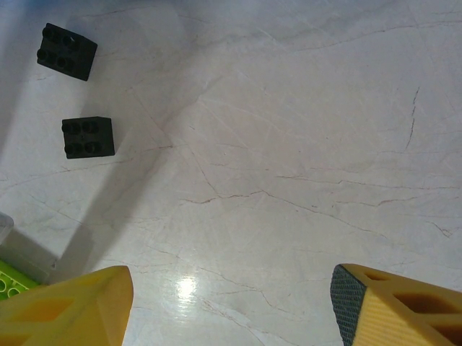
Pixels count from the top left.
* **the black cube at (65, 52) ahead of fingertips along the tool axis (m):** 0.163
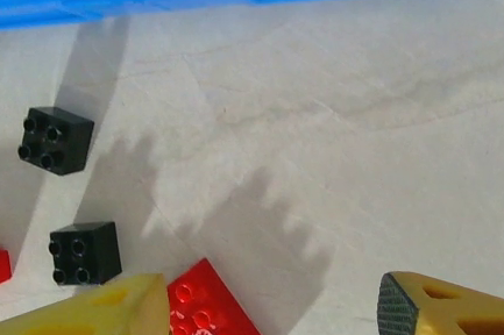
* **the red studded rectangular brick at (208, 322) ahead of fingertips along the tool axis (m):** 0.096
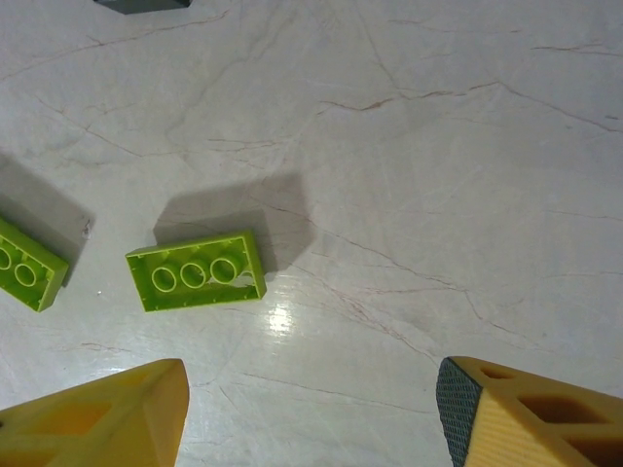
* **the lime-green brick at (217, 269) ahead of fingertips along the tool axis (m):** 0.086
